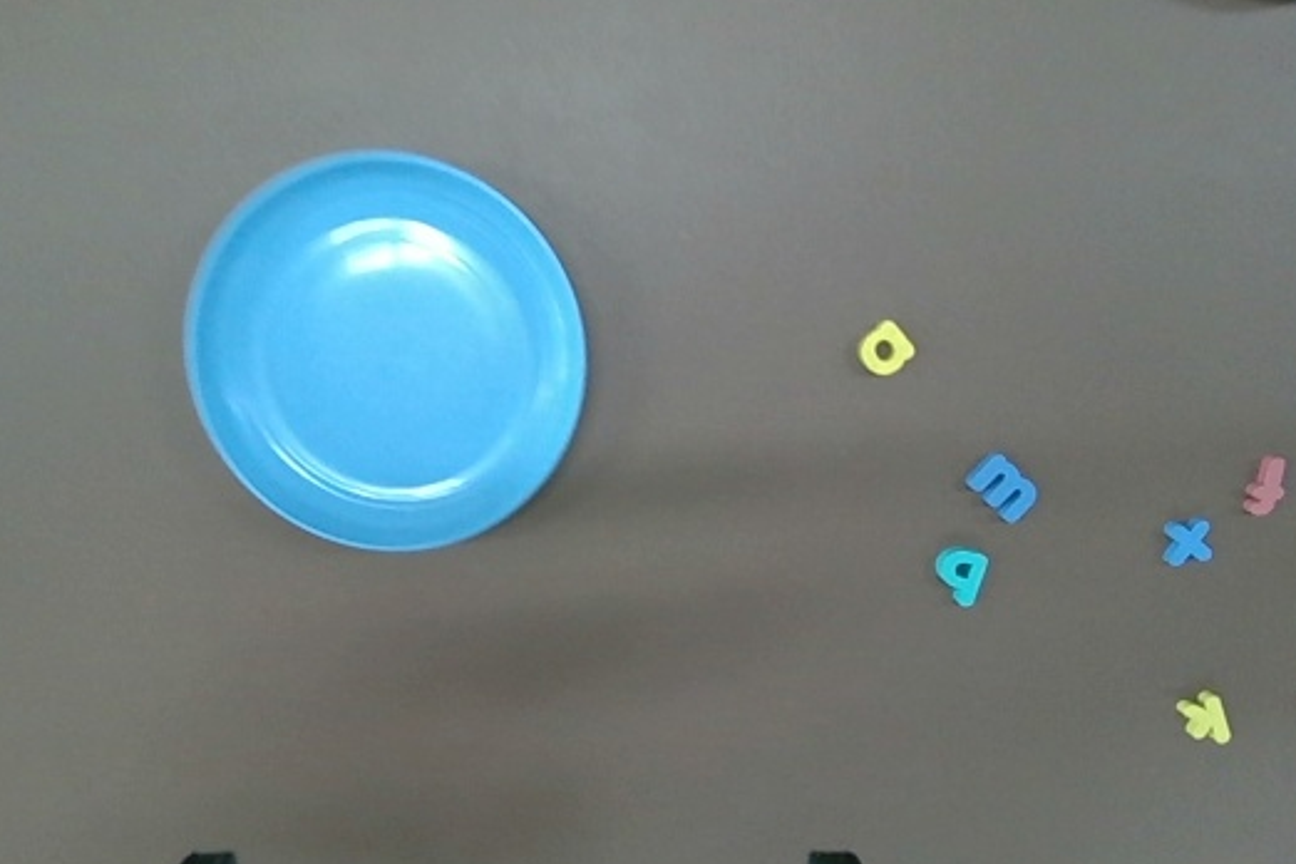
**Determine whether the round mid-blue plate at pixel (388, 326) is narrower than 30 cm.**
Yes.

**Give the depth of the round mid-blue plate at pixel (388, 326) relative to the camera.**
49.3 cm.

